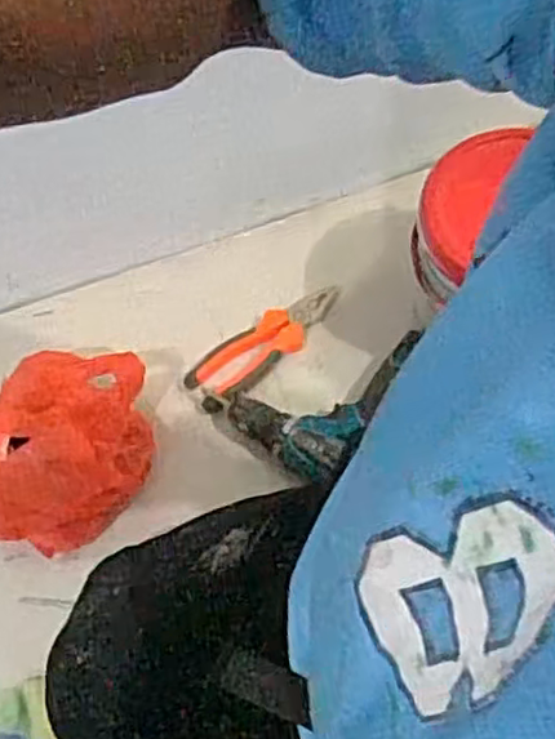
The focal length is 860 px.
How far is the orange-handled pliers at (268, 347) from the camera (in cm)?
93.6
